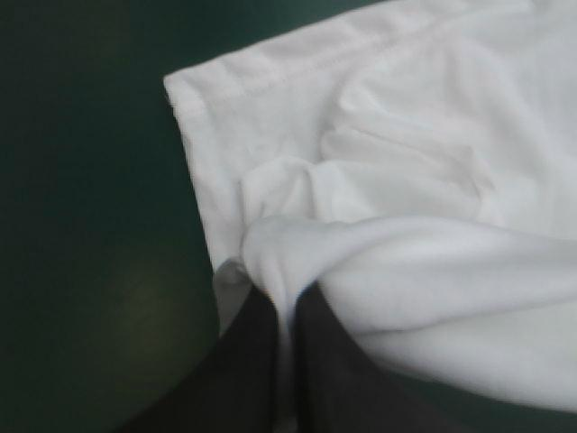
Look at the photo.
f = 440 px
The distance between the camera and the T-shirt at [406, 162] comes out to 22.7 centimeters.
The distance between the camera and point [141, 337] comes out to 23.0 centimeters.
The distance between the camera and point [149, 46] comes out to 24.4 centimeters.
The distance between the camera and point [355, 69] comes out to 23.7 centimeters.
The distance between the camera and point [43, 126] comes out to 24.6 centimeters.
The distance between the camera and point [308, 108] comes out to 23.8 centimeters.
